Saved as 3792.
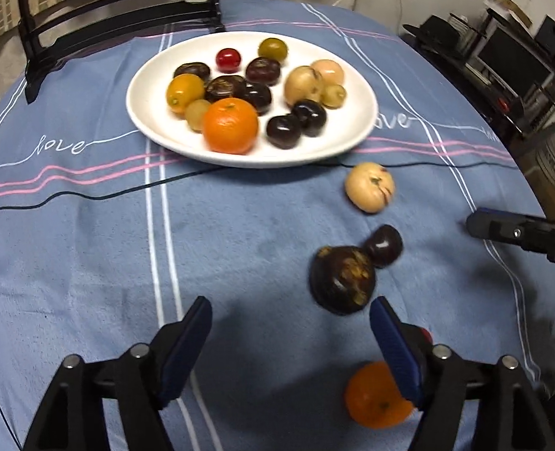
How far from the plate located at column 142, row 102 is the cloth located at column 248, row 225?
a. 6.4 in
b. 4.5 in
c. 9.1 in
a
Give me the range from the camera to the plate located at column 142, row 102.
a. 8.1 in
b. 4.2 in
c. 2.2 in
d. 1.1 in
a
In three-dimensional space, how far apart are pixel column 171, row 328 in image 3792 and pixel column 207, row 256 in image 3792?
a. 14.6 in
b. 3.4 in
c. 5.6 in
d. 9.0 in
b
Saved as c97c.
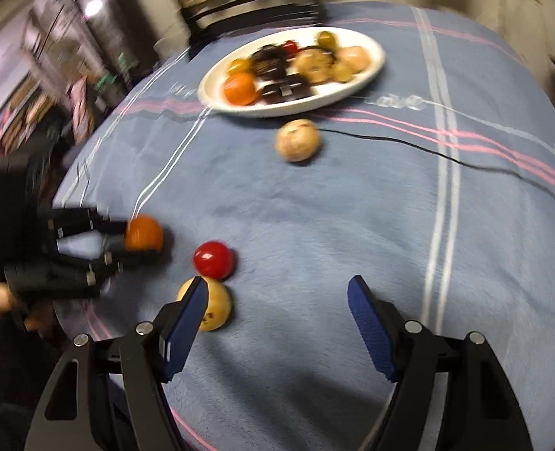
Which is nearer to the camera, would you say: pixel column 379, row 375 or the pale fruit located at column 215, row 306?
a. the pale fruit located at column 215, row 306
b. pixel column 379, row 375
b
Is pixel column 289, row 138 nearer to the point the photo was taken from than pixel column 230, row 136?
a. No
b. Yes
b
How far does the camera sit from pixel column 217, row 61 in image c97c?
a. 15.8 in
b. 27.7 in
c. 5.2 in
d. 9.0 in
a
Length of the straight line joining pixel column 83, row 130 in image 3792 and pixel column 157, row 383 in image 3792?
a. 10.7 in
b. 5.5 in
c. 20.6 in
a
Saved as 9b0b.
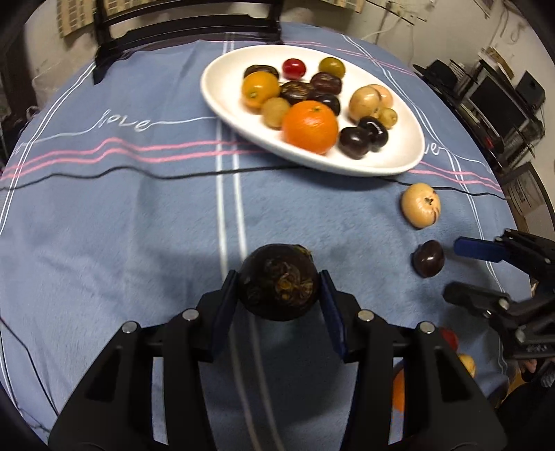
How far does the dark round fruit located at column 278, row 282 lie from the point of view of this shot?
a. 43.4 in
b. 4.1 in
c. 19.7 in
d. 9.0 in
b
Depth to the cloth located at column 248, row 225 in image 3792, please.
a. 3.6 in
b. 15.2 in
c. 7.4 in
c
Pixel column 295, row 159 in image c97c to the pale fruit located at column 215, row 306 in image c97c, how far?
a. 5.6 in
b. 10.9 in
a
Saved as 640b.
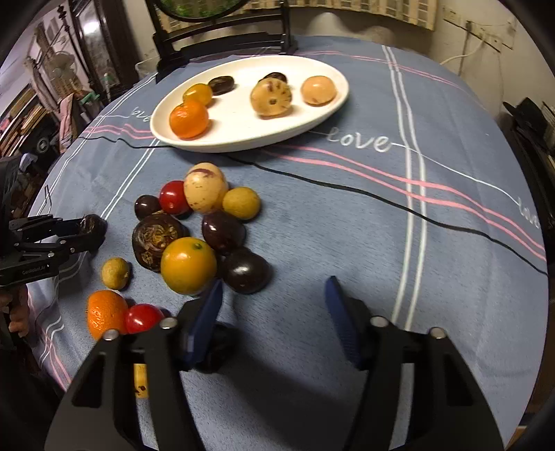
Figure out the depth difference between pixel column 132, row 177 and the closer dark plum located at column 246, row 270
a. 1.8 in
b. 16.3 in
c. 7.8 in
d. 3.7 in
d
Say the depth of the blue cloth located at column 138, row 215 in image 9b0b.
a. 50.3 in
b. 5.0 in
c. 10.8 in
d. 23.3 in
b
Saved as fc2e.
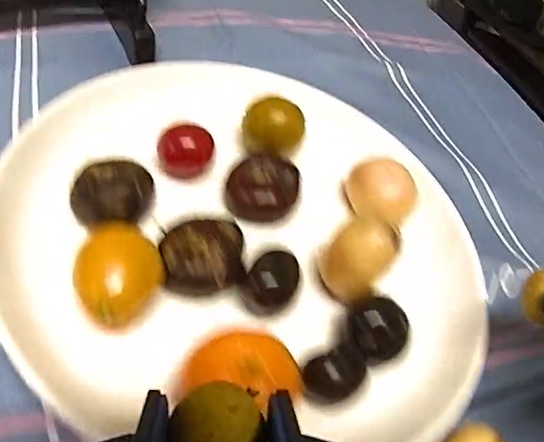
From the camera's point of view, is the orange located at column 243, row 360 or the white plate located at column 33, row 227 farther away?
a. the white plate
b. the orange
a
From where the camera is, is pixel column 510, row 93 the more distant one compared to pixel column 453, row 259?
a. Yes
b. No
a
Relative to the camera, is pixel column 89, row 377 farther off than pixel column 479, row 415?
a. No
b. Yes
a
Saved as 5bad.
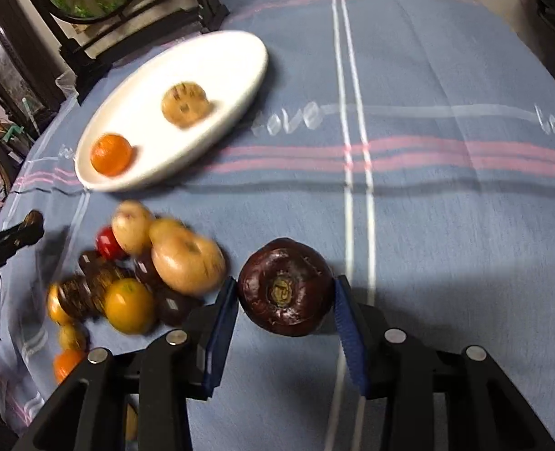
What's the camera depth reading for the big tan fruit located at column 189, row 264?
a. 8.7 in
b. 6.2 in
b
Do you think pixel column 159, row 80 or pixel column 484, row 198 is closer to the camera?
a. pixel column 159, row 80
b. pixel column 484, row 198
b
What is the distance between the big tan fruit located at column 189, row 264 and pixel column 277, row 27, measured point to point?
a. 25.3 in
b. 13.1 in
b
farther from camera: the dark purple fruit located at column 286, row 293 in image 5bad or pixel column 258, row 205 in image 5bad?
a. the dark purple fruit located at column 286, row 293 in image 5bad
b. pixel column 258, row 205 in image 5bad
b
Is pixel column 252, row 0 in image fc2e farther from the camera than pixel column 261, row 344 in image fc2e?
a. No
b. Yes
b
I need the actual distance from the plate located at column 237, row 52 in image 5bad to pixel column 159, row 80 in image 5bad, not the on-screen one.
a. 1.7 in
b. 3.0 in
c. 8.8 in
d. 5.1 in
d
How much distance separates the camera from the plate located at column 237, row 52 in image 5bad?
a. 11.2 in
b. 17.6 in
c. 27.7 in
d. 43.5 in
a
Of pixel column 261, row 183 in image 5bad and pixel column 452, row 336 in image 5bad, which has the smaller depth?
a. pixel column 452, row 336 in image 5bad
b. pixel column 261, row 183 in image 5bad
a
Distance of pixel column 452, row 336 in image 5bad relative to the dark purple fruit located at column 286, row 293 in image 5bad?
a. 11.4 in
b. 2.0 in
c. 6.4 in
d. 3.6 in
d
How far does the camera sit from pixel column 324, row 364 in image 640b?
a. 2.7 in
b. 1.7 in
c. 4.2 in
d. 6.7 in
c
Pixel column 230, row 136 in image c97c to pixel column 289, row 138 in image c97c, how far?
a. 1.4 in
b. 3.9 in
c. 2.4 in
b
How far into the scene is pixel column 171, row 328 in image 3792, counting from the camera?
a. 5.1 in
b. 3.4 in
b
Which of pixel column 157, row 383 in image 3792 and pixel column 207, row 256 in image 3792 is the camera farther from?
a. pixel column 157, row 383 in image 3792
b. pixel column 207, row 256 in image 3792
b
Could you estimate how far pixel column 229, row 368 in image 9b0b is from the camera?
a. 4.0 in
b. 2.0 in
a
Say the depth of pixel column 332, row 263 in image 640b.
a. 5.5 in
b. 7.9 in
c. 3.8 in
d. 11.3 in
a
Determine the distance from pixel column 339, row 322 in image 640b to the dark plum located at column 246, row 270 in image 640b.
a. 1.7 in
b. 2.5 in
b
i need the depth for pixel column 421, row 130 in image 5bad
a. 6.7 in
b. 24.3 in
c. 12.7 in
a
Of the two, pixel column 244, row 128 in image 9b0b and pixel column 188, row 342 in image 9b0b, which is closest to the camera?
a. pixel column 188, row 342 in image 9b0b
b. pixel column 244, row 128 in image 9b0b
a
